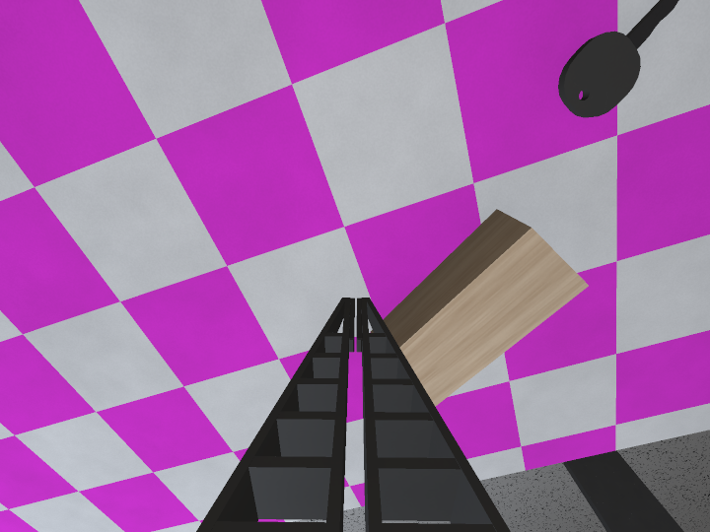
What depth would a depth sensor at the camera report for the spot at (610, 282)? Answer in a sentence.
Judging by eye, the spot at (610, 282) is 155 mm from the camera.
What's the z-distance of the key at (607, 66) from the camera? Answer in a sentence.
The camera sees the key at (607, 66) at a depth of 115 mm.
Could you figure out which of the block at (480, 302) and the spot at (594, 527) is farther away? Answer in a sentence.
Of the block at (480, 302) and the spot at (594, 527), the one sitting further away is the spot at (594, 527).
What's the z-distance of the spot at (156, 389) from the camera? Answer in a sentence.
The range from the camera to the spot at (156, 389) is 179 mm.
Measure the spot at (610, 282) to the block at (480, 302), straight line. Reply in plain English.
Straight-line distance, the spot at (610, 282) to the block at (480, 302): 84 mm.
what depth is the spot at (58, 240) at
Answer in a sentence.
From the viewpoint of this photo, the spot at (58, 240) is 142 mm away.
